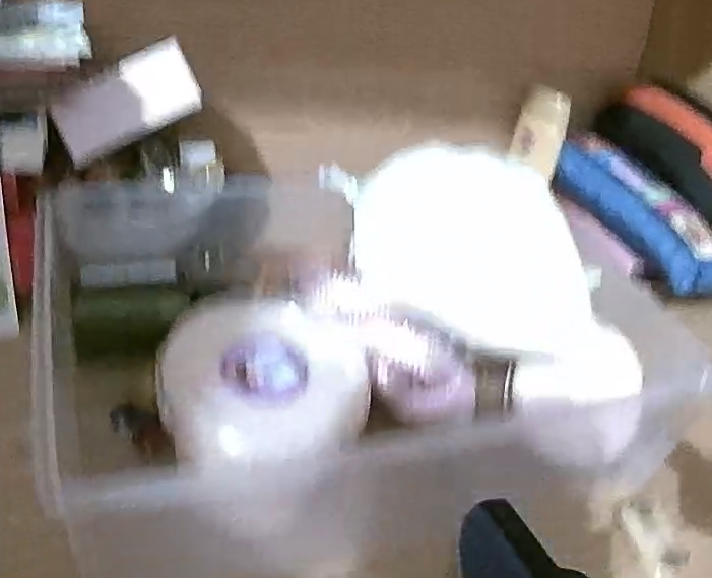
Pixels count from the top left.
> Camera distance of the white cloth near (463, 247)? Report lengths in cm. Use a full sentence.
The z-distance from the camera to the white cloth near (463, 247) is 22.7cm.
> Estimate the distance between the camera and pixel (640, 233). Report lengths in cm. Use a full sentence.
The z-distance from the camera to pixel (640, 233) is 41.8cm.
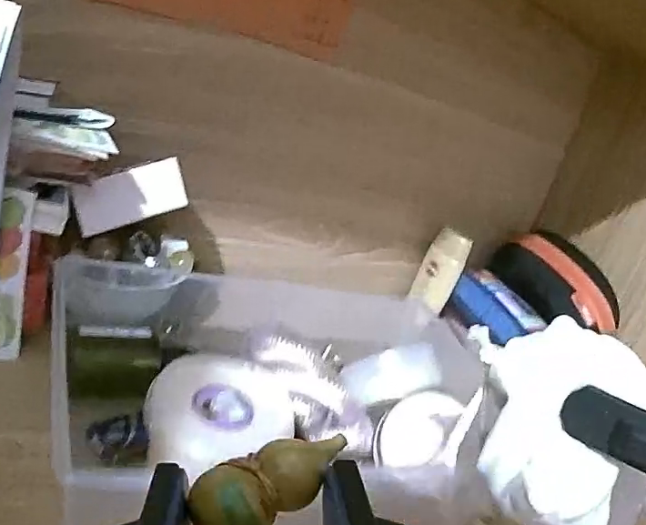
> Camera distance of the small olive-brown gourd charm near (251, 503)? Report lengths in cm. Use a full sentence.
The z-distance from the camera to the small olive-brown gourd charm near (251, 503) is 10.6cm.
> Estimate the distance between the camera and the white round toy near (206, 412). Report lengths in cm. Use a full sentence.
The z-distance from the camera to the white round toy near (206, 412) is 23.3cm.
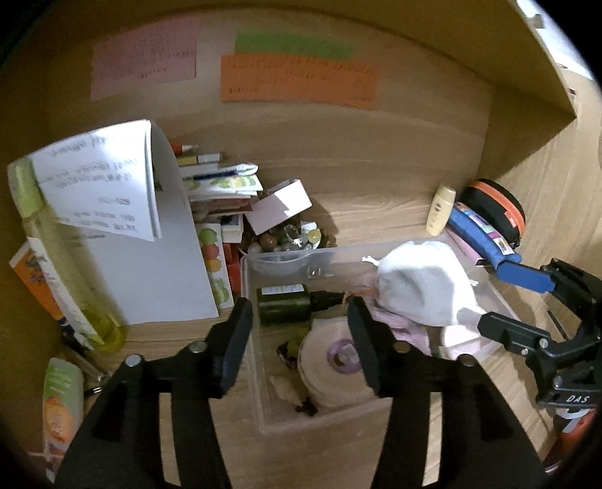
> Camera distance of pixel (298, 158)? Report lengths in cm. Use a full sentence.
The z-distance from the camera to pixel (298, 158) is 29.8cm.
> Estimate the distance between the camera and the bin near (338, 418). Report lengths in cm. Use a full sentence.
The z-distance from the camera to the bin near (338, 418) is 10.5cm.
